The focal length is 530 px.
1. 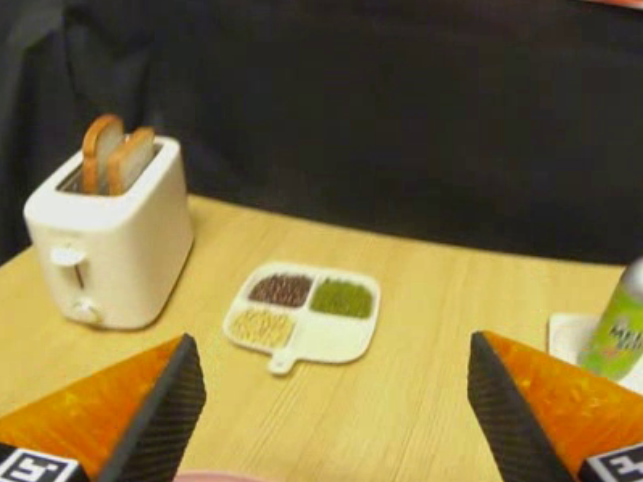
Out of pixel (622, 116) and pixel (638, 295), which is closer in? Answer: I'd say pixel (638, 295).
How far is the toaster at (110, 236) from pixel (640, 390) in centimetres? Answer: About 56.1 cm, straight-line.
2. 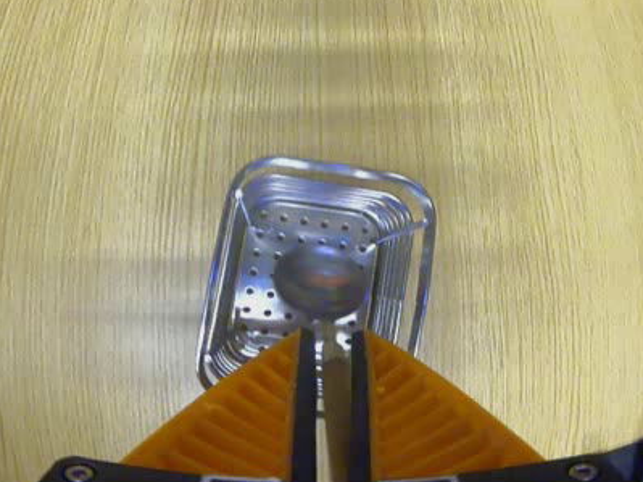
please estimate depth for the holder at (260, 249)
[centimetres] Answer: Estimated at 26.5 cm.
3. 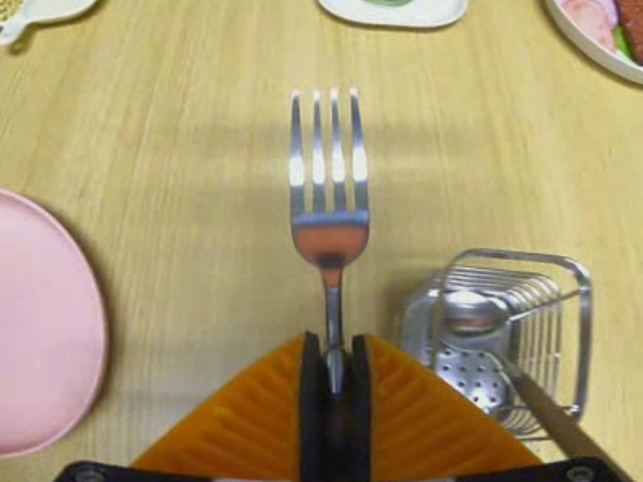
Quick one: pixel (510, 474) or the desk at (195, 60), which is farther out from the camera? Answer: Looks like the desk at (195, 60).
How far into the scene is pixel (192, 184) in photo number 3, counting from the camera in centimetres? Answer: Approximately 35.4 cm.
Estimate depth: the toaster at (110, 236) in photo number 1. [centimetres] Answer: Looks like 48.0 cm.
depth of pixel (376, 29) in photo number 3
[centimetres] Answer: Estimated at 40.1 cm.
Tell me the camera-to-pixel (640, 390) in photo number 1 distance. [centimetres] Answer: The camera is 46.4 cm from pixel (640, 390) in photo number 1.
